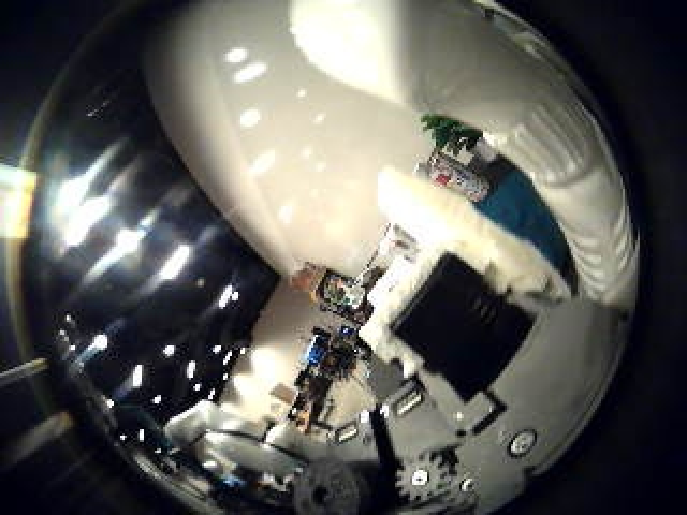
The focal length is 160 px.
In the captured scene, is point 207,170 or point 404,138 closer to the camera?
point 404,138

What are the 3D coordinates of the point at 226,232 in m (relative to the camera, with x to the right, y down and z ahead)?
(-2.871, -0.513, 3.470)

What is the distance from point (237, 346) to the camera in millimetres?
4609

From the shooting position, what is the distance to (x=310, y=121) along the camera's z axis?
2.591 feet

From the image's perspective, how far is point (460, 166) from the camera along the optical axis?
36.0 cm

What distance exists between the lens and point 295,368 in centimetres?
471.2

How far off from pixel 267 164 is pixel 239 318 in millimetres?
5345

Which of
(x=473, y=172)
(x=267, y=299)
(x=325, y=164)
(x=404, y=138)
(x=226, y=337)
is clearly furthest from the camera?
(x=267, y=299)

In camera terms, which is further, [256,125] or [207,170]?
[207,170]

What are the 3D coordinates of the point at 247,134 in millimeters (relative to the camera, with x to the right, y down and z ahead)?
(-768, -974, 1002)

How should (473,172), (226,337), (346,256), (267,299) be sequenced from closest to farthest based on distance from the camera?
(473,172), (346,256), (226,337), (267,299)

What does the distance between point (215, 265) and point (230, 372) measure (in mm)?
4426

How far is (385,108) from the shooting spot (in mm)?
586

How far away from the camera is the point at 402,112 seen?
1.872ft

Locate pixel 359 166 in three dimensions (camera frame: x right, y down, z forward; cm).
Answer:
(10.9, -55.4, 95.1)

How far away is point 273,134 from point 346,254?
4.626 ft

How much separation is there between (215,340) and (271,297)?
285.3 cm

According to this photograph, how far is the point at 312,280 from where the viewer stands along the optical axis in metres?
2.53

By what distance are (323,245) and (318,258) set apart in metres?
0.42

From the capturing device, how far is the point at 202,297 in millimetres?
3119

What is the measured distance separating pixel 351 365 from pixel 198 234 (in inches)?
179.16

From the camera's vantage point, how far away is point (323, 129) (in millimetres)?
820

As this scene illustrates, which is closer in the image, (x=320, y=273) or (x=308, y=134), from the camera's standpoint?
(x=308, y=134)
